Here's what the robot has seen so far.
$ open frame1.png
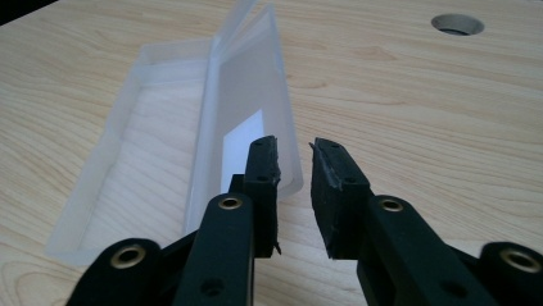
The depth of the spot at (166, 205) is 17.5cm.
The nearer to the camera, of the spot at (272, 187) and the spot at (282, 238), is the spot at (272, 187).
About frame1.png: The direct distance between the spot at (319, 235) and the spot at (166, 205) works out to 9.6cm.
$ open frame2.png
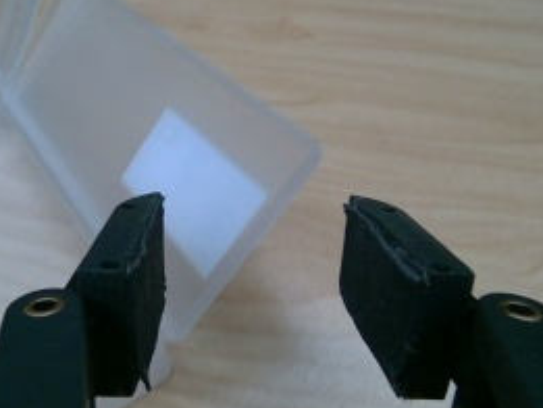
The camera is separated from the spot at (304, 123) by 22.6cm.
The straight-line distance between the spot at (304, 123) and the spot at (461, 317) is 16.1cm.
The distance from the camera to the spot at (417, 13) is 29.3cm.
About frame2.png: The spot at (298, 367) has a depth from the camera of 14.6cm.
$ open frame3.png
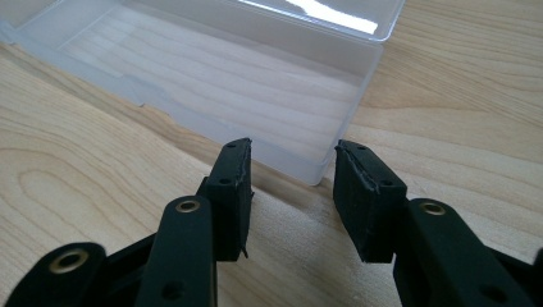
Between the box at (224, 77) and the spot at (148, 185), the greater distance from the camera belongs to the box at (224, 77).
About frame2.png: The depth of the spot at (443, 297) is 7.5cm.
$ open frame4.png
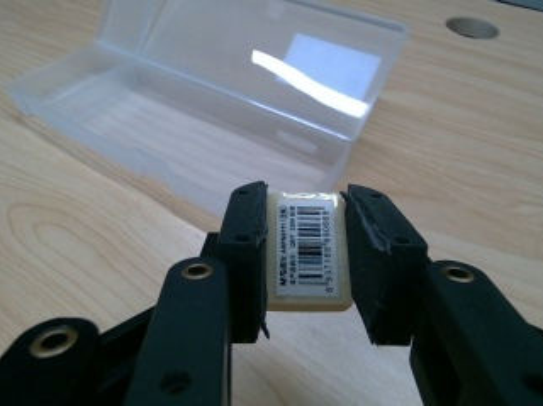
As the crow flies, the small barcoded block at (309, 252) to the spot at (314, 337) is 7.0cm.
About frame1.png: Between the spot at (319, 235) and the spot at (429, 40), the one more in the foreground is the spot at (319, 235).
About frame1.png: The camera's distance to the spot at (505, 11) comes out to 29.8cm.
